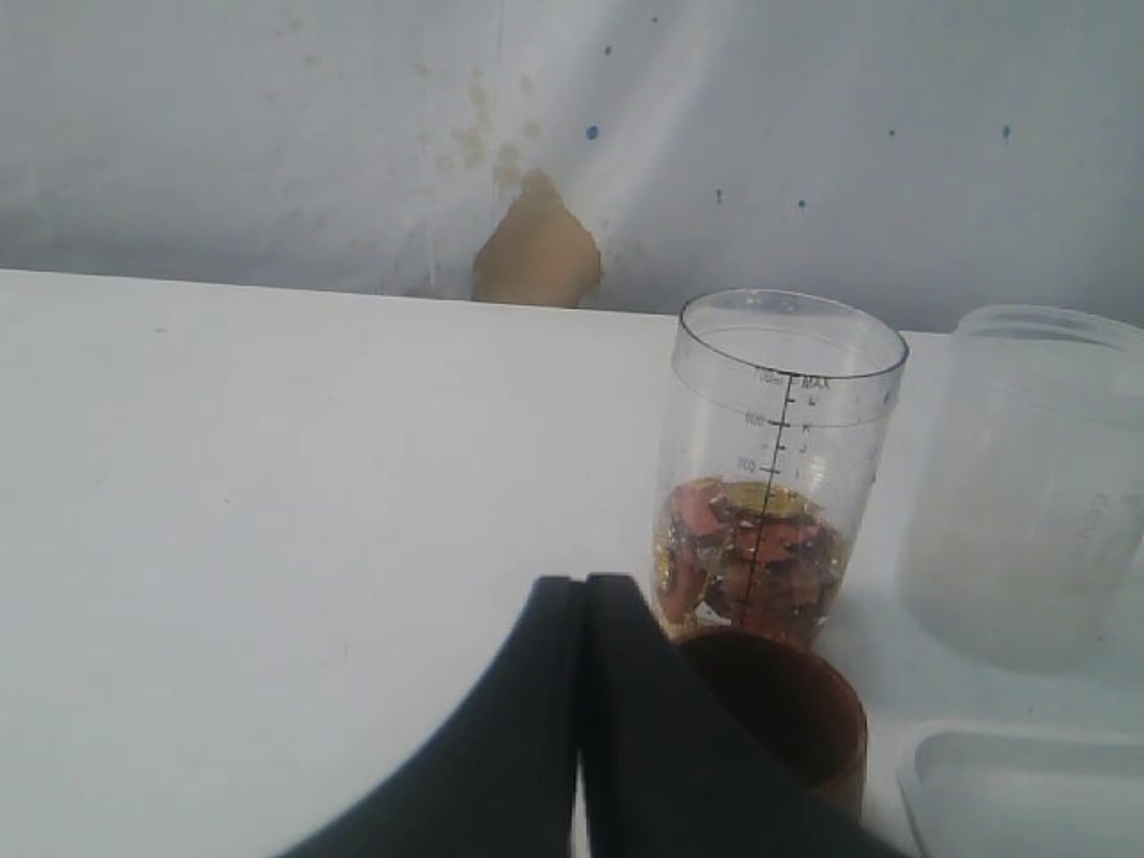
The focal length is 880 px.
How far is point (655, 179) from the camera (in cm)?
73.4
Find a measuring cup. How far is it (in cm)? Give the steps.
Location: (778, 465)
Edges: (660, 454), (872, 481)
Size in pixels = √((872 - 660)² + (481 - 454)²) = 214 px
Actual size ≈ 8.2 cm
Depth = focal length · actual size / size in pixels = 880 · 8.2 / 214 = 33.7 cm
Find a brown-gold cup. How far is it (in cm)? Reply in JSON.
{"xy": [796, 706], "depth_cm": 28.9}
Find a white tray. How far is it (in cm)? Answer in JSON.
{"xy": [1019, 787], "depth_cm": 33.7}
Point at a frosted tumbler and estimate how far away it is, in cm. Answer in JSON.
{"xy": [1046, 483], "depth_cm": 35.7}
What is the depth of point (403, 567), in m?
0.426
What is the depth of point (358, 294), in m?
0.784
